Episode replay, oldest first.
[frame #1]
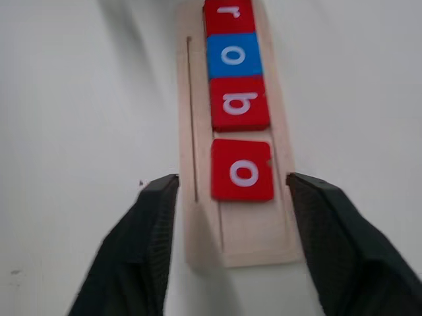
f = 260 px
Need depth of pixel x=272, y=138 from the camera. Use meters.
roughly 0.15 m
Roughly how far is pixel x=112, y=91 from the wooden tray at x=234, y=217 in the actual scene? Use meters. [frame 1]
roughly 0.11 m
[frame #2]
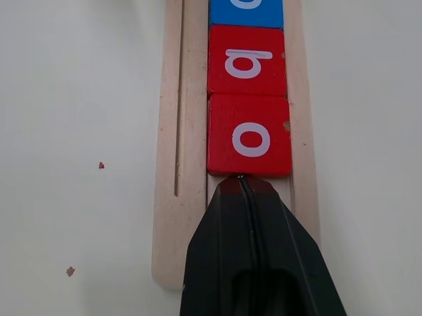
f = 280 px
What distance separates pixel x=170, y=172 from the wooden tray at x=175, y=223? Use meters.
roughly 0.02 m
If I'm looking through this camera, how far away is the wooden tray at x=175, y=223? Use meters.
roughly 0.10 m
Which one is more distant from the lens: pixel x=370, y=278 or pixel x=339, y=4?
pixel x=339, y=4
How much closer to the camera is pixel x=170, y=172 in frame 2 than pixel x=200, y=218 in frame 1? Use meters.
0.03 m
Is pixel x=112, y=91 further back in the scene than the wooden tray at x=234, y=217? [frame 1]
yep
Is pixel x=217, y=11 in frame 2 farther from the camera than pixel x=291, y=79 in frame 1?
nope
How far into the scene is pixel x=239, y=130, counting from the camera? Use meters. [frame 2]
roughly 0.10 m
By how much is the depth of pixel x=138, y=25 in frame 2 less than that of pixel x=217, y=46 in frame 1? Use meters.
0.03 m
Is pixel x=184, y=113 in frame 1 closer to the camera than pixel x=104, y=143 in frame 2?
nope
